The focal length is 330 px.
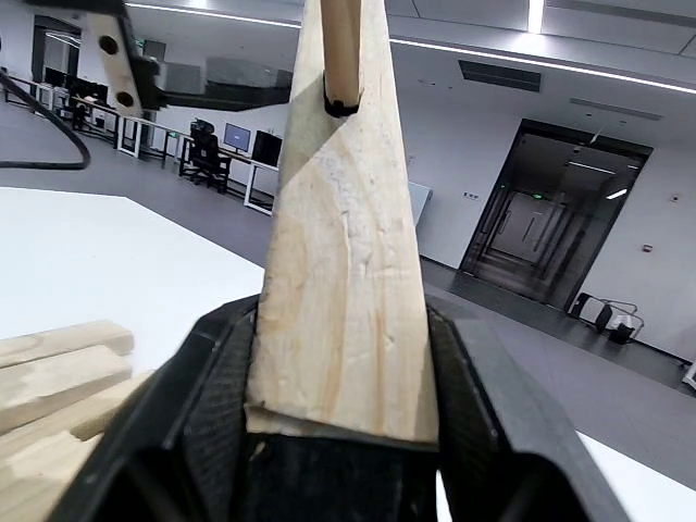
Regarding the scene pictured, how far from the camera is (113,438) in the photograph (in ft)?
0.16

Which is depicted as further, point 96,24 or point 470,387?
point 96,24

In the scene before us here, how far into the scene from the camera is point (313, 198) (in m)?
0.09

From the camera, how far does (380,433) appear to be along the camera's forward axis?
0.07 m

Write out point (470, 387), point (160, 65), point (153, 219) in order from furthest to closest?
point (153, 219), point (160, 65), point (470, 387)

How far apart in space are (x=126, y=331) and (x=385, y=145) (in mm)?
286

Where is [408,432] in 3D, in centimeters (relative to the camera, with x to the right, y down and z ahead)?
(1.2, 3.1, 6.6)

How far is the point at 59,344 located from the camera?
24.3 centimetres

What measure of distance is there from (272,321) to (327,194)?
0.04m

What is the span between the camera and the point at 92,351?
0.807ft

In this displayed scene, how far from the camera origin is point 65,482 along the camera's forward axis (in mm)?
155

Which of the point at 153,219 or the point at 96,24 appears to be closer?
the point at 96,24

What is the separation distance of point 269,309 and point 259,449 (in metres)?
0.03

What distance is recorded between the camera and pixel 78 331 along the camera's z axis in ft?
0.86

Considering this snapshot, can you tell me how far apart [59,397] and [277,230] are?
209 mm

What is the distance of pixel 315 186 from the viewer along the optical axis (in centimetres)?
9.3

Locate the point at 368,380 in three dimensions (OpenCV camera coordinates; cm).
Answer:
(0.5, 2.2, 7.1)

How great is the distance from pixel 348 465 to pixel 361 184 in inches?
2.77

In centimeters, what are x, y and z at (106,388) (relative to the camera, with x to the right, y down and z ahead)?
(-16.2, 7.4, 22.3)

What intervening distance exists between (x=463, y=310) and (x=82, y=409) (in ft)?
0.76

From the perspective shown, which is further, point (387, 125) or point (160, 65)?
point (160, 65)

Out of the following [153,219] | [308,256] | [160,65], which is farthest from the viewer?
[153,219]

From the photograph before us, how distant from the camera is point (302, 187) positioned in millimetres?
93
